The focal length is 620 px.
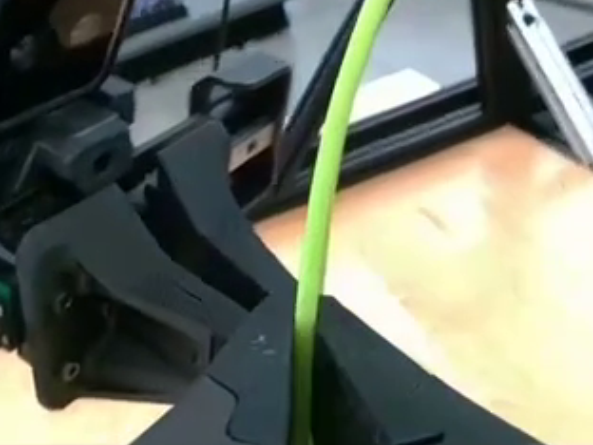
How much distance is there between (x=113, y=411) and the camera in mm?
371

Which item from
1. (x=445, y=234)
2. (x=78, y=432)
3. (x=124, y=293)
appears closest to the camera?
(x=124, y=293)

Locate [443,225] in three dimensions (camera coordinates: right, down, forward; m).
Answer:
(0.104, 0.002, 0.456)

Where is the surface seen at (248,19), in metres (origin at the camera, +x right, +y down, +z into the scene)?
(-0.069, -0.281, 0.854)

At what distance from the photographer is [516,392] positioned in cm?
32.7

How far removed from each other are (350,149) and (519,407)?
0.287 metres

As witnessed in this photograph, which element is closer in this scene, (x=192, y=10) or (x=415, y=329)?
(x=415, y=329)

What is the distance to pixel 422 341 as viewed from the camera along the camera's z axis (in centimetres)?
36.8

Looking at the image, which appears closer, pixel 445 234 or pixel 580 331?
pixel 580 331

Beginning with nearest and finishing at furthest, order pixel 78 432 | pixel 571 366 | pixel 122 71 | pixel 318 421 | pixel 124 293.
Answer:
pixel 318 421, pixel 124 293, pixel 571 366, pixel 78 432, pixel 122 71

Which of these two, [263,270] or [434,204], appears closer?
[263,270]

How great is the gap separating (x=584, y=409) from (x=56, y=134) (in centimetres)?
27.9

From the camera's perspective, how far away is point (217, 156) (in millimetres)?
185

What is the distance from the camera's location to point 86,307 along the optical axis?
15.3 cm

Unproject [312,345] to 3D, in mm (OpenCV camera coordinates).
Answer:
(2, 18, 91)

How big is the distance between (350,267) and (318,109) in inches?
5.05

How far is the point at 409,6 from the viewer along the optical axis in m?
3.569

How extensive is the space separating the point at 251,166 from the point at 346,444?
0.164 meters

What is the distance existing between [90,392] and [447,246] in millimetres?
317

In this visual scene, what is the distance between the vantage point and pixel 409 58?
2962mm

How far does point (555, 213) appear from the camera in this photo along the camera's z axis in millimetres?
439

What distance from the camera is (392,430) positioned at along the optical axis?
0.063 m

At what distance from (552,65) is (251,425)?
490mm
